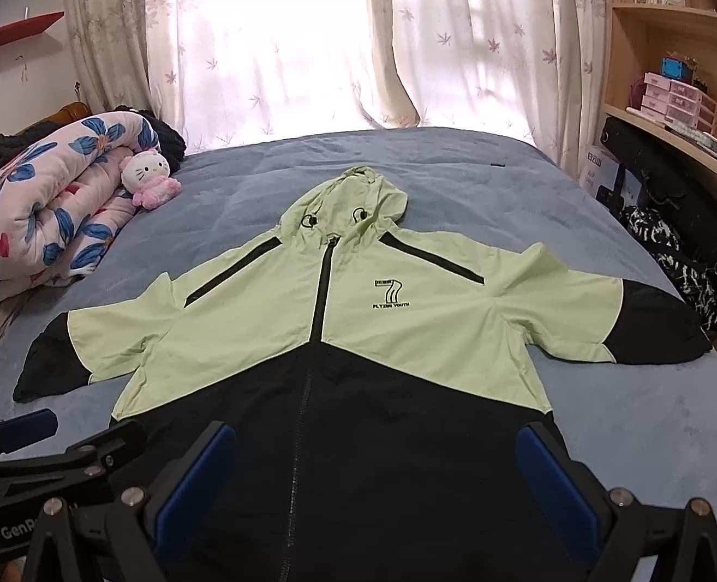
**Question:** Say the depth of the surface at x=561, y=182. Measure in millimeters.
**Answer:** It's roughly 766 mm from the lens.

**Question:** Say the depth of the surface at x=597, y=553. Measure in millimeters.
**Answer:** It's roughly 43 mm from the lens.

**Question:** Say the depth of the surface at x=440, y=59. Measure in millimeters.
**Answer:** It's roughly 1012 mm from the lens.

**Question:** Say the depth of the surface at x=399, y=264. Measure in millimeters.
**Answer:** It's roughly 510 mm from the lens.

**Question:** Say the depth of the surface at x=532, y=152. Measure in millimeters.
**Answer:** It's roughly 967 mm from the lens.

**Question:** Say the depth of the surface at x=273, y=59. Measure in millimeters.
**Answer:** It's roughly 1029 mm from the lens.

